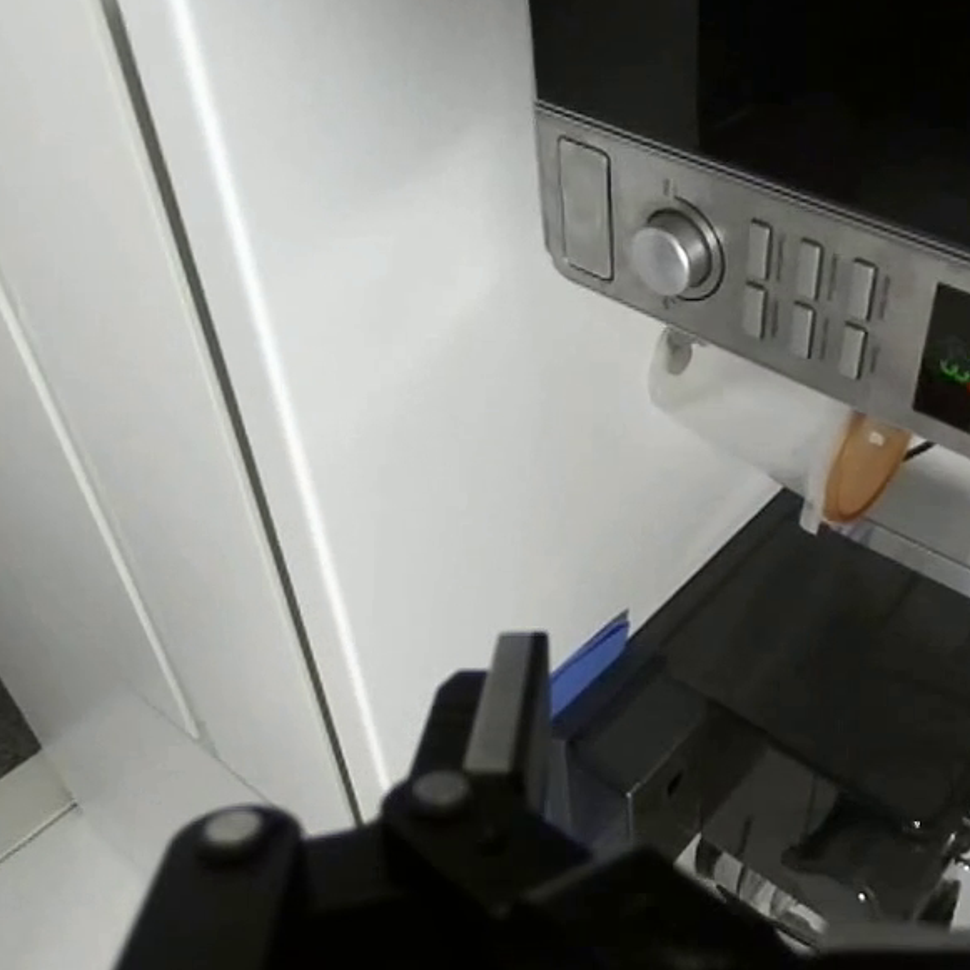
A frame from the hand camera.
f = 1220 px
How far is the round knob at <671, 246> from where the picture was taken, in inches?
It's about 18.1 in away.

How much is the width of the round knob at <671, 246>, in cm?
Roughly 3.1 cm.

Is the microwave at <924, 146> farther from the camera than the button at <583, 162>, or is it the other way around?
The button, it's more distant.

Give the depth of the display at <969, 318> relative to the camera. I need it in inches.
15.9 in from the camera.

